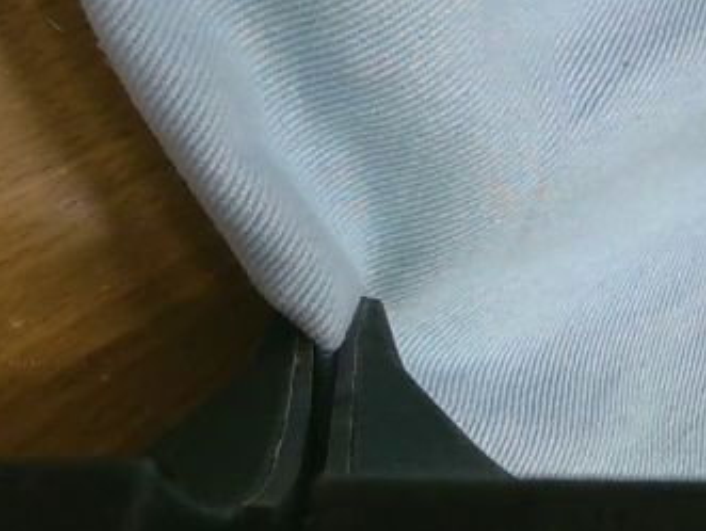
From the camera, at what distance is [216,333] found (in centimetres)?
14.6

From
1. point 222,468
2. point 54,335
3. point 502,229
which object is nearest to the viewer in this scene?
point 222,468

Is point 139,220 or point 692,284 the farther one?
point 692,284

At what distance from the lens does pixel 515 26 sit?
14.9 cm

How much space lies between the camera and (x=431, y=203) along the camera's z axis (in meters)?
0.146

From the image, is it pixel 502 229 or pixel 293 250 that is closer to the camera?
pixel 293 250

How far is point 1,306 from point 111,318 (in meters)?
0.017

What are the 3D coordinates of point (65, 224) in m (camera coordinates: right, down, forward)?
(-0.043, -0.006, 0.125)

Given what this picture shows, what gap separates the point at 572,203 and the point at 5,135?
0.107 meters

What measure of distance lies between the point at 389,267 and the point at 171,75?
5.6cm

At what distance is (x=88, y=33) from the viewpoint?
122mm

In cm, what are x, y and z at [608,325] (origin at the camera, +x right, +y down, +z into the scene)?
(5.8, 1.3, 19.0)

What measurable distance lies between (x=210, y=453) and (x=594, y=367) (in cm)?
12.5

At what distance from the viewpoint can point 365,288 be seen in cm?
14.7

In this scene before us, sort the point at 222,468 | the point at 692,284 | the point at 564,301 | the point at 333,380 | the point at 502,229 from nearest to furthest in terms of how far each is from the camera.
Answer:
the point at 222,468 → the point at 333,380 → the point at 502,229 → the point at 564,301 → the point at 692,284

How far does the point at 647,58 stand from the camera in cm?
17.0

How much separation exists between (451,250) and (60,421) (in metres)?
0.072

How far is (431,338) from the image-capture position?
0.163 metres

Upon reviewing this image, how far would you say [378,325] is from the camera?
0.417 ft

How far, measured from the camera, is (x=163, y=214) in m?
0.135

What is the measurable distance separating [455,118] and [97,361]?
70 mm

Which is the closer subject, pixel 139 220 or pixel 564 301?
pixel 139 220

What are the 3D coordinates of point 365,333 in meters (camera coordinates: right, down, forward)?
(0.002, 0.010, 0.122)
